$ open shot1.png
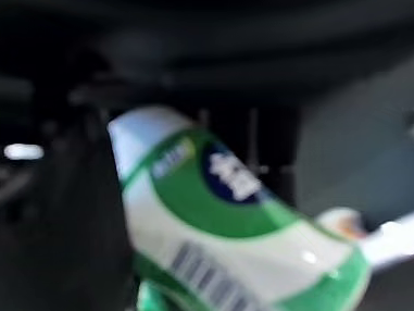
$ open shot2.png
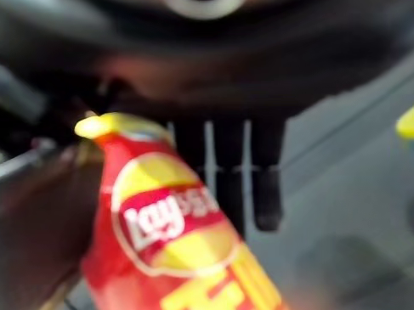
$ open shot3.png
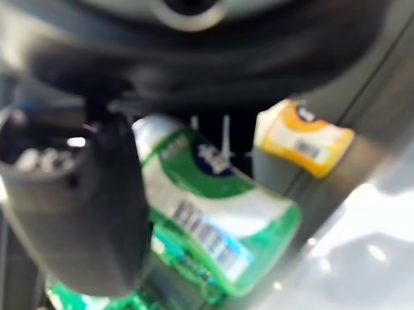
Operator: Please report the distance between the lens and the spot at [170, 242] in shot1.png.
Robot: About 8.0 cm.
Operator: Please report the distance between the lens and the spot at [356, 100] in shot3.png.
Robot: About 25.5 cm.
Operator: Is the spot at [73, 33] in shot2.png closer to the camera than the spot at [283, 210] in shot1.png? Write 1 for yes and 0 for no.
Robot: 1
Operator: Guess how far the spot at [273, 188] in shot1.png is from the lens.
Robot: About 13.4 cm.
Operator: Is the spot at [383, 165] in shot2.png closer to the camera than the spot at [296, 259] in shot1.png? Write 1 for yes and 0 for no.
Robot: 0
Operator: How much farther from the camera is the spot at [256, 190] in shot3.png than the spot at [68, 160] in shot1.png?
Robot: 2.8 cm.
